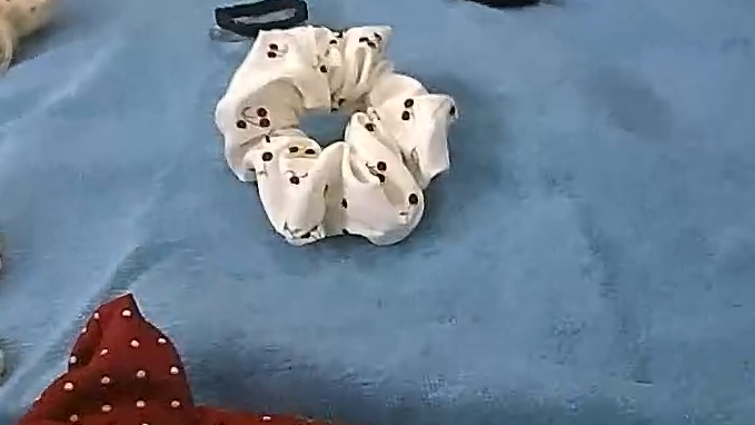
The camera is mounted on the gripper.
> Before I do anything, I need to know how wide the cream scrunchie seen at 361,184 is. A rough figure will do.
~0.08 meters
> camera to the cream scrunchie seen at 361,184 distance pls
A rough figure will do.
~0.21 meters
